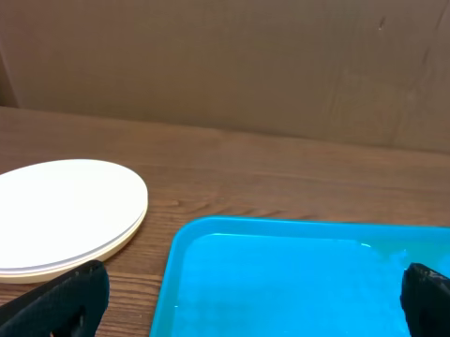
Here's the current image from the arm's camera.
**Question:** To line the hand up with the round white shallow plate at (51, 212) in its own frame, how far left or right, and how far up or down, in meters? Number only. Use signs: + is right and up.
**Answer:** [-0.23, -0.12]

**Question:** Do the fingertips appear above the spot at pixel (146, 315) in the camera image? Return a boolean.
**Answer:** True

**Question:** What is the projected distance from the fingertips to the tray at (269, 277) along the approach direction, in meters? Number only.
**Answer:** 0.15

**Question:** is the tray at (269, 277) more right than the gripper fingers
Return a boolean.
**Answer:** True

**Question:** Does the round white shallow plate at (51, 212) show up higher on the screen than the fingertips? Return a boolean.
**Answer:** True

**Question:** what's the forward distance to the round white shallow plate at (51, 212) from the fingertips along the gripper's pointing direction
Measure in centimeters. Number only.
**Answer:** 21

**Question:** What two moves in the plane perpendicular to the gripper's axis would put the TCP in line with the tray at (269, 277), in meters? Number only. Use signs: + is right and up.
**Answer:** [0.01, -0.15]

